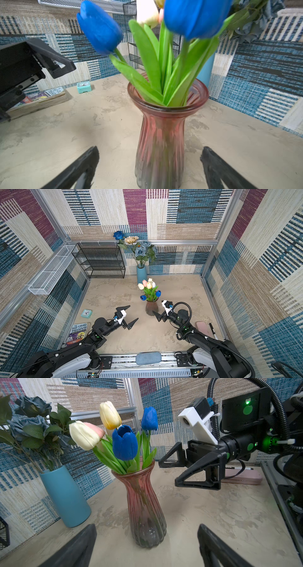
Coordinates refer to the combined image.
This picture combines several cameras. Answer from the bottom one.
<question>How long is the tall blue vase at [65, 497] in reality in mm? Answer in JSON.</question>
<answer>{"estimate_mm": 210}</answer>
<question>The tall blue vase at [65, 497] — depth in mm? Answer in JSON.</question>
<answer>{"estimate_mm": 372}</answer>
